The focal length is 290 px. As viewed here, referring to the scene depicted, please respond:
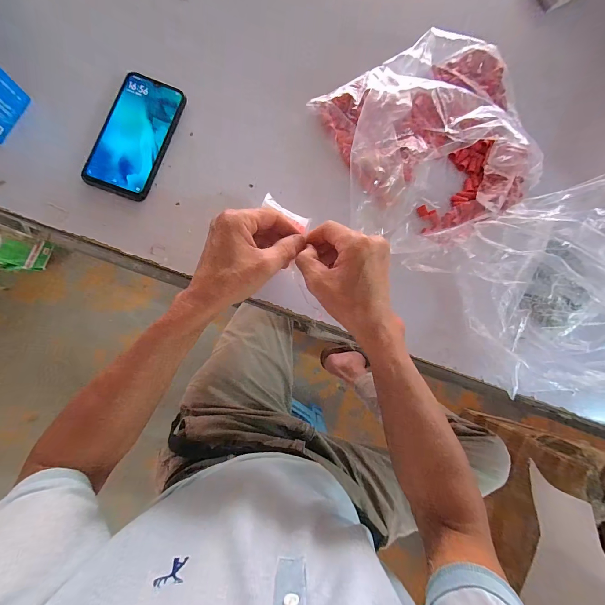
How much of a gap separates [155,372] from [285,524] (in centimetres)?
19.6

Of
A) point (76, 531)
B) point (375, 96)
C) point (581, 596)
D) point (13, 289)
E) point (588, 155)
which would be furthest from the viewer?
point (13, 289)

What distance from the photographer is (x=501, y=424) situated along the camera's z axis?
40.27 inches

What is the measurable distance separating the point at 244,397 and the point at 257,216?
349 mm

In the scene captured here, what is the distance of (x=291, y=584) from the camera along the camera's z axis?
0.218 m

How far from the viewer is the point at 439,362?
41.4 cm

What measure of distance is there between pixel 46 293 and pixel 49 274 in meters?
0.076

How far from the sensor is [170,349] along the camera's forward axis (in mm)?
286

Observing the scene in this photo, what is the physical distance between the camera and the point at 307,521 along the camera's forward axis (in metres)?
0.307

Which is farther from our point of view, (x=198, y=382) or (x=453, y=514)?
(x=198, y=382)

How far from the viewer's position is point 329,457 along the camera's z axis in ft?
1.579

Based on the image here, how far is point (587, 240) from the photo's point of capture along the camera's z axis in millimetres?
376

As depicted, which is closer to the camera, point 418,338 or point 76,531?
point 76,531

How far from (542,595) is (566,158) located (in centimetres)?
101.6

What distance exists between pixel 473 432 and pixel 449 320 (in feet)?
1.216

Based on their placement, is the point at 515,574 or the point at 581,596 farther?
the point at 515,574

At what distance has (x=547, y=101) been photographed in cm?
56.9

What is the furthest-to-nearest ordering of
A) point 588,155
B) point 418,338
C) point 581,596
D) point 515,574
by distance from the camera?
point 515,574
point 581,596
point 588,155
point 418,338

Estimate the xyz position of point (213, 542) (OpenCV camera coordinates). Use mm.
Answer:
(-75, 202, 247)

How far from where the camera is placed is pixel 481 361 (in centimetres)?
39.4

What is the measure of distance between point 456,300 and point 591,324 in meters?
0.187

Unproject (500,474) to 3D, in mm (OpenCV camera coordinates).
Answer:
(401, 349, 595)

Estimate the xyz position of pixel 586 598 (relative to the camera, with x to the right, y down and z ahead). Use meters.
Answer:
(0.606, 0.630, 0.626)
